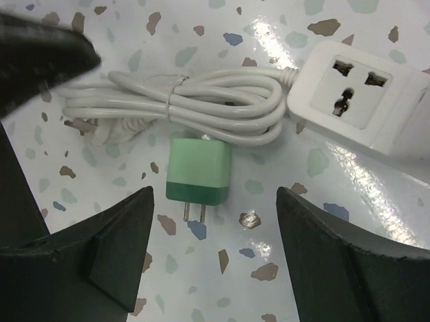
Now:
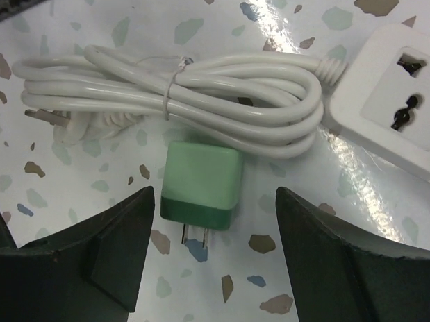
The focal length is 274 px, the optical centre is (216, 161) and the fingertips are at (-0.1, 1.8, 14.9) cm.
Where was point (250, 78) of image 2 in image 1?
[231, 87]
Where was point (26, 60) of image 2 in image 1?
[65, 85]
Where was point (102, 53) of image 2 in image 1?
[121, 74]
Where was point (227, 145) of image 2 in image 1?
[216, 138]
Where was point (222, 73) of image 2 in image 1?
[210, 84]
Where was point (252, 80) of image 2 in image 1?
[232, 88]
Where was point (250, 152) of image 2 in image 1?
[234, 142]
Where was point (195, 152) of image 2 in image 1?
[191, 144]
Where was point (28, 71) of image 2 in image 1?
[68, 91]
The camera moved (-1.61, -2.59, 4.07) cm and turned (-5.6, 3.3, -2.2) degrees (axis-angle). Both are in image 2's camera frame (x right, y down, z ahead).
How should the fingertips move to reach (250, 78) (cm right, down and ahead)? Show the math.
In image 1: (231, 87)
Lens distortion: small
Without the rotation = (231, 87) rotated by (5.6, -3.3, 2.2) degrees = (219, 58)
Parallax in x = 219 - 250 = -31 px
Pixels from centre = 219 - 216 = 3 px
Depth = (focal length * move right - pixels from centre * move ahead) / parallax = (274 * (-1.61) - 3 * 4.07) / (-31) = (-441.14 - 12.21) / (-31) = -453.35 / (-31) = 14.6 cm
Right of the camera = (x - centre x) * depth / focal length = (250 - 216) * 14.6 / 274 = 1.8 cm
Down from the camera = (y - centre y) * depth / focal length = (78 - 161) * 14.6 / 274 = -4.4 cm
From the fingertips = (right, down, depth) - fingertips = (1.8, -4.4, 14.6) - (-0.1, 1.8, 14.9) = (1.9, -6.2, -0.3) cm
Is that point where the fingertips would close? no
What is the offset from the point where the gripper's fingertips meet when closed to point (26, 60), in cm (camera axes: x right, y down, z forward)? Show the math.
In image 1: (65, 85)
Lens distortion: small
Without the rotation = (65, 85) rotated by (5.6, -3.3, 2.2) degrees = (42, 45)
Parallax in x = 42 - 26 = 16 px
Pixels from centre = 42 - 216 = -174 px
Depth = (focal length * move right - pixels from centre * move ahead) / parallax = (274 * (-1.61) - (-174) * 4.07) / 16 = (-441.14 - (-708.18)) / 16 = 267.04 / 16 = 16.7 cm
Right of the camera ≈ -11.8 cm
Down from the camera ≈ -6.2 cm
From the fingertips = (right, down, depth) - fingertips = (-11.8, -6.2, 16.7) - (-0.1, 1.8, 14.9) = (-11.7, -8.0, 1.8) cm
Is that point where the fingertips would close? no
